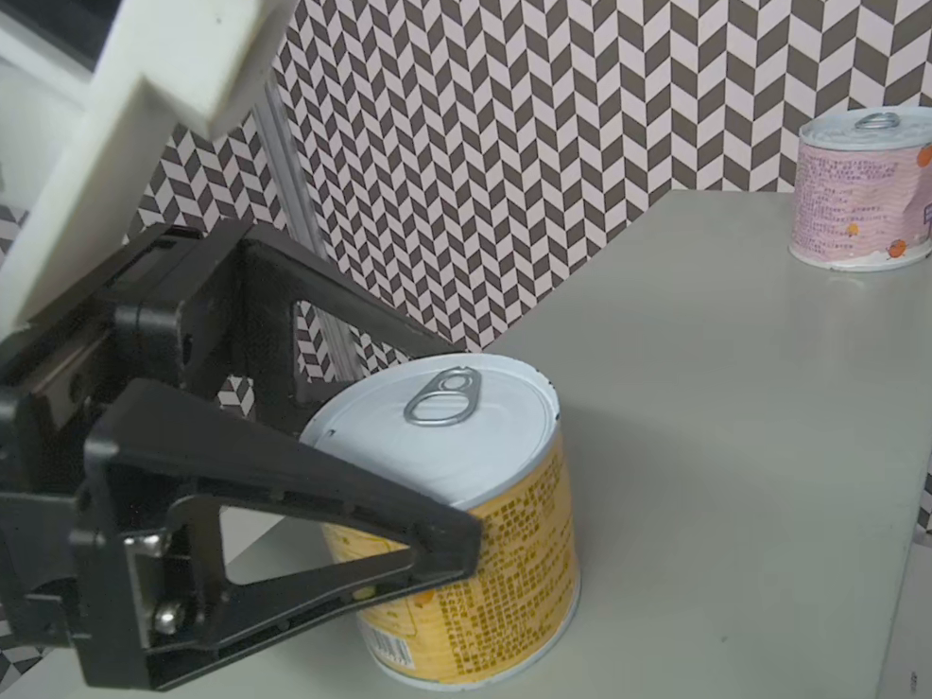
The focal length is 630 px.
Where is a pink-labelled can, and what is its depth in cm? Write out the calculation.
Position in the image: (875, 156)
Edge pixels: (868, 271), (880, 108)
Span in pixels = sqrt((880 - 868)^2 + (271 - 108)^2) = 163 px
True span: about 8.2 cm
Distance = focal length * true span / span in pixels = 630 * 8.2 / 163 = 31.7 cm
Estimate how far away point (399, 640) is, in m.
0.173
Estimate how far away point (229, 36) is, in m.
0.108
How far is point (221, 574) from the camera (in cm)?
14.6
